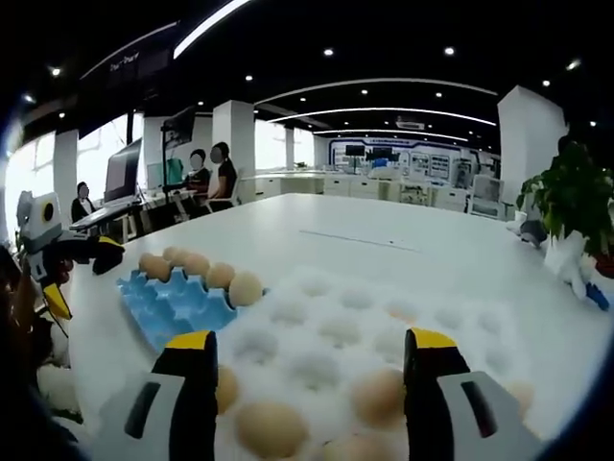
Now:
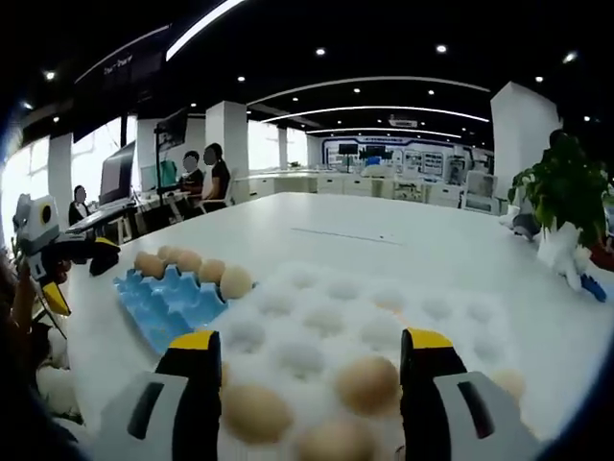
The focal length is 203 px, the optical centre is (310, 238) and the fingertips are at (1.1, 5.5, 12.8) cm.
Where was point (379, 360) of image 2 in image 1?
[393, 372]
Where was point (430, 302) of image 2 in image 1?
[441, 310]
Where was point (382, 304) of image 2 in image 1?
[395, 314]
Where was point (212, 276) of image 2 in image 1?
[220, 281]
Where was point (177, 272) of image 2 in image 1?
[184, 275]
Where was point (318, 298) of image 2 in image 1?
[331, 306]
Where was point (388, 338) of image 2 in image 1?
[401, 349]
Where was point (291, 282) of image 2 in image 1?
[302, 289]
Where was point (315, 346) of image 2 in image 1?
[330, 357]
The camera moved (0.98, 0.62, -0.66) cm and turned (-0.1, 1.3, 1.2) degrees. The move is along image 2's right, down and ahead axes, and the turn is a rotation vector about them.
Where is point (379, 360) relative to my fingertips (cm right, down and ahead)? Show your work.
In image 1: (393, 372)
Lens distortion: too large to triangulate
Estimated depth ≈ 11.1 cm
Right of the camera ≈ 4.5 cm
Down from the camera ≈ 8.1 cm
Offset = (right, down, depth) - fingertips = (4.5, 8.1, 11.1) - (1.1, 5.5, 12.8) = (3.4, 2.6, -1.7) cm
Between the fingers? no
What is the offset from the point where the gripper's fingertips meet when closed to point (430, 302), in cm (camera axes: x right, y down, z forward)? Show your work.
In image 1: (441, 310)
Lens distortion: too large to triangulate
Estimated depth ≈ 18.6 cm
Right of the camera ≈ 13.1 cm
Down from the camera ≈ 6.9 cm
Offset = (right, down, depth) - fingertips = (13.1, 6.9, 18.6) - (1.1, 5.5, 12.8) = (12.0, 1.4, 5.8) cm
Between the fingers? no
